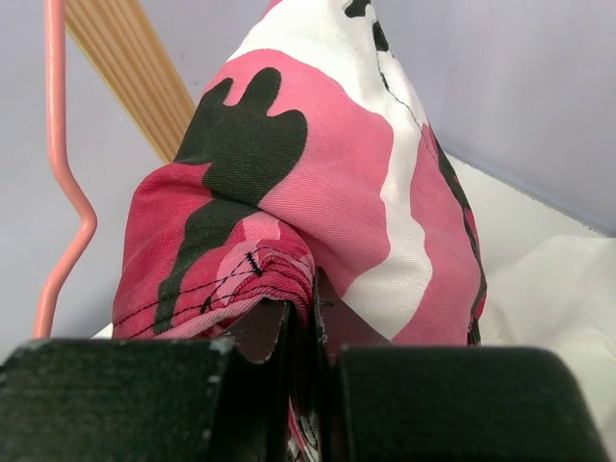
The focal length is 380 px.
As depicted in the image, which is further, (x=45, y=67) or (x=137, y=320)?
(x=45, y=67)

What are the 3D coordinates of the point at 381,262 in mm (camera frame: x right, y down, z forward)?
(27, 12, 140)

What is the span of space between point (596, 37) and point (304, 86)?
1.115 feet

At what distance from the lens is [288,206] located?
0.124 m

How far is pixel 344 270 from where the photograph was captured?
0.448ft

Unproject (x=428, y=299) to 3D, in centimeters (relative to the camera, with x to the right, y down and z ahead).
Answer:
(4.6, 2.7, 14.5)

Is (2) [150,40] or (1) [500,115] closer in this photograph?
(2) [150,40]

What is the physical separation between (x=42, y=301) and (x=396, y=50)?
589 mm

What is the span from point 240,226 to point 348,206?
0.040 meters

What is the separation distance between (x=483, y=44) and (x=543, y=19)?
0.229ft

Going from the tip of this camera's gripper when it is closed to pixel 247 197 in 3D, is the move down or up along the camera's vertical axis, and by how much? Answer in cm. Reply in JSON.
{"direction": "up", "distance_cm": 2.9}

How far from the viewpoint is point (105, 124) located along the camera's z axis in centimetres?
42.9

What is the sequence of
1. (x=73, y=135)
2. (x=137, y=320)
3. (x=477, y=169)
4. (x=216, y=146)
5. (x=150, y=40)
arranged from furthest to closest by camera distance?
(x=477, y=169) → (x=73, y=135) → (x=150, y=40) → (x=216, y=146) → (x=137, y=320)

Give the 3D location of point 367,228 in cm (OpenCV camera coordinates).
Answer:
(2.1, -0.1, 13.6)

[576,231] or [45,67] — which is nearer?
[45,67]

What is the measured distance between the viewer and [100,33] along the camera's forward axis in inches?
9.17

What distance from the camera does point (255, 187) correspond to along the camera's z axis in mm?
125

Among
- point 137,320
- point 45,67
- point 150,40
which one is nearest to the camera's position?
point 137,320

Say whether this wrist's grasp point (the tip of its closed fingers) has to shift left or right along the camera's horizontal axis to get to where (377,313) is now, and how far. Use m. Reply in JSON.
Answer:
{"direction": "right", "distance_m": 0.028}

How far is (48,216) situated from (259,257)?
448mm

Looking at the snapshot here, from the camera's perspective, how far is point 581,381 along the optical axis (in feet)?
0.104

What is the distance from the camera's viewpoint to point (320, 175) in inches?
5.14

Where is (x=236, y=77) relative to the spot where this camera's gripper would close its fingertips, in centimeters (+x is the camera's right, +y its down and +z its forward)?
(-2.7, -8.0, 0.3)

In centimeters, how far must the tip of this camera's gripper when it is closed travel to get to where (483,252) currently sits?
38.0

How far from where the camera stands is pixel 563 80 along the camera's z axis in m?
0.376

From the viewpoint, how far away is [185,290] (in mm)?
108

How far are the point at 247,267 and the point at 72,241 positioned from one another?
47.1cm
